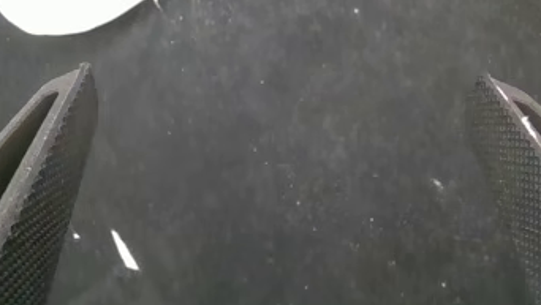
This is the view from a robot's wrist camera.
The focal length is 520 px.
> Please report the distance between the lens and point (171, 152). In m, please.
0.239 metres.
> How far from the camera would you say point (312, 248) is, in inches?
8.7 inches.
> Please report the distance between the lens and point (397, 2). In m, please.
0.247 metres.
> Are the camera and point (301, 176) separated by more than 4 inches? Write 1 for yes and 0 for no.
1
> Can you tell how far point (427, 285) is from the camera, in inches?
8.4 inches.
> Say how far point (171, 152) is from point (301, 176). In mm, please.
61 millimetres.
